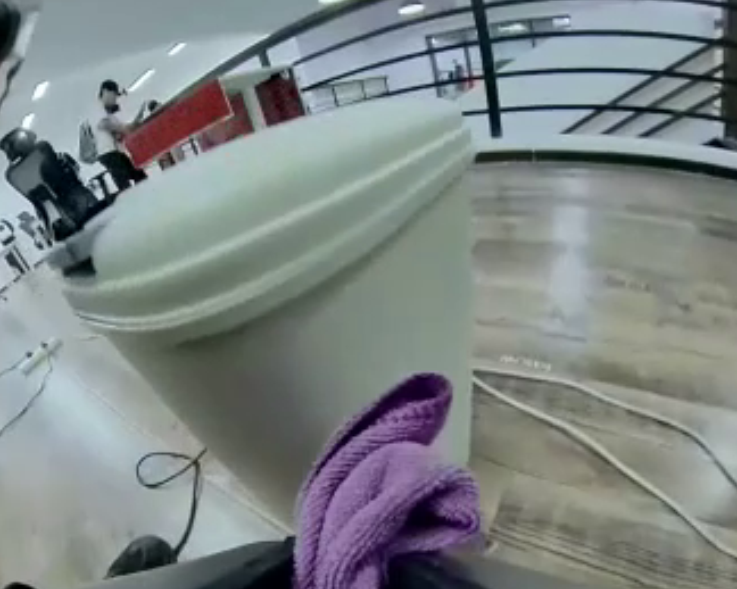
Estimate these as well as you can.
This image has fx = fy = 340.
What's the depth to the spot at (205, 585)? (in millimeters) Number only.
55
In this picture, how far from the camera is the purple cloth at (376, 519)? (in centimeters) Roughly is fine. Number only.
8
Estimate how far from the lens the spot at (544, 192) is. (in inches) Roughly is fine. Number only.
50
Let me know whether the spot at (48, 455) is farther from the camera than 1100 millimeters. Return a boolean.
false
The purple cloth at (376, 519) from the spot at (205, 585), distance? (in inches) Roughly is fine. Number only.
2
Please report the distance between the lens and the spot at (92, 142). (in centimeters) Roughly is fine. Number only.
274
